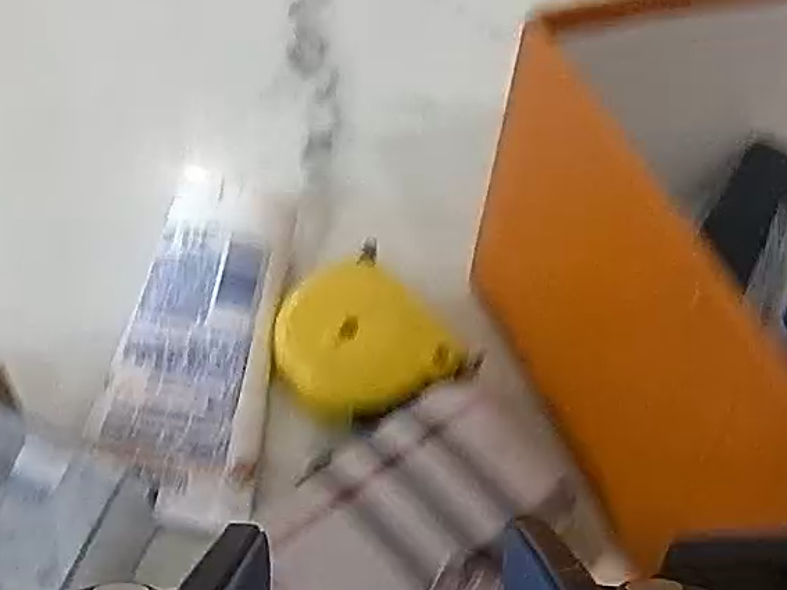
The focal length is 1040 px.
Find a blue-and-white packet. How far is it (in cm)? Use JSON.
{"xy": [195, 340], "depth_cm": 31.0}
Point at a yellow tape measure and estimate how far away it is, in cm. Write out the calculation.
Position in the image: (361, 340)
Endpoints: (293, 403), (420, 295)
Span in pixels = √((420 - 293)² + (403 - 295)²) = 167 px
Actual span ≈ 5.2 cm
Depth = focal length · actual span / span in pixels = 1040 · 5.2 / 167 = 32.4 cm
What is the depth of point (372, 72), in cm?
41.4
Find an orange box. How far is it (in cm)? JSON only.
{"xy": [639, 333], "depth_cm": 25.6}
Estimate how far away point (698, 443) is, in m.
0.243
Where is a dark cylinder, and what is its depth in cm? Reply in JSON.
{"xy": [764, 215], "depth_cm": 33.3}
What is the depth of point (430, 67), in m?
0.418
